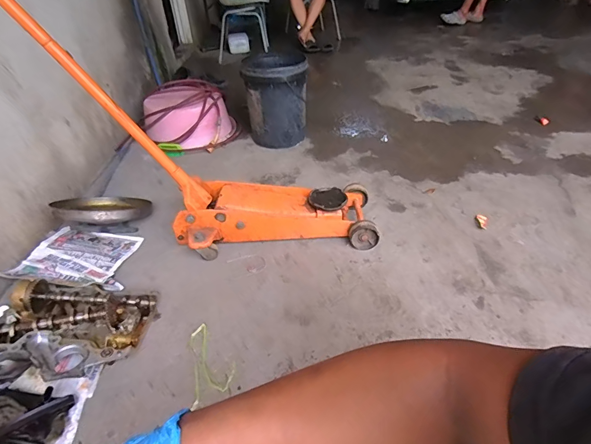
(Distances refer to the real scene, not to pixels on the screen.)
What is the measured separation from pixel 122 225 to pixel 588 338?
1446mm

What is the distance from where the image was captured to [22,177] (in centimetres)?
117.1

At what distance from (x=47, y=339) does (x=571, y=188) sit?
1816 millimetres

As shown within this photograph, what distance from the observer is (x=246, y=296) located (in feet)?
3.453

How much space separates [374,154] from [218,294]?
109.5 centimetres

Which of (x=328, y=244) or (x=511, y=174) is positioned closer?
(x=328, y=244)

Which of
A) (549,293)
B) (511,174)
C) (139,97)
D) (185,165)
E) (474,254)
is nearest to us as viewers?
(549,293)

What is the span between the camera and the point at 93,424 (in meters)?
0.793

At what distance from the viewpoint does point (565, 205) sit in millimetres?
1328

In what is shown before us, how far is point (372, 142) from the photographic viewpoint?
5.994 feet

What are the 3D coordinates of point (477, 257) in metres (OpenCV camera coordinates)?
(0.572, 0.112, 1.145)

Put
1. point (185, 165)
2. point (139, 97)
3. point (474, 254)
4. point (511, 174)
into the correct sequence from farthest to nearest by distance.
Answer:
1. point (139, 97)
2. point (185, 165)
3. point (511, 174)
4. point (474, 254)

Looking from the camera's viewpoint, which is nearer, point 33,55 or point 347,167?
point 33,55

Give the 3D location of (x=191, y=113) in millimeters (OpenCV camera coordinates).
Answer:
(-495, -519, 1738)

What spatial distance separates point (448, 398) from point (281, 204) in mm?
994

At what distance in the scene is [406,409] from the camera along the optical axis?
0.831 ft

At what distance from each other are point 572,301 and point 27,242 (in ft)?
5.383

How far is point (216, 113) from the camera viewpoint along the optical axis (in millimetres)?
1829

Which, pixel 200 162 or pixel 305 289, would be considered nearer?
pixel 305 289

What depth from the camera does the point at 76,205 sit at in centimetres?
133.7

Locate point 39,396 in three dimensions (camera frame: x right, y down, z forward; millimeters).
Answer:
(-571, 388, 802)

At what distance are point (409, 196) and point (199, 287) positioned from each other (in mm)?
884

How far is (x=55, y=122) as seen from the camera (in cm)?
134.4
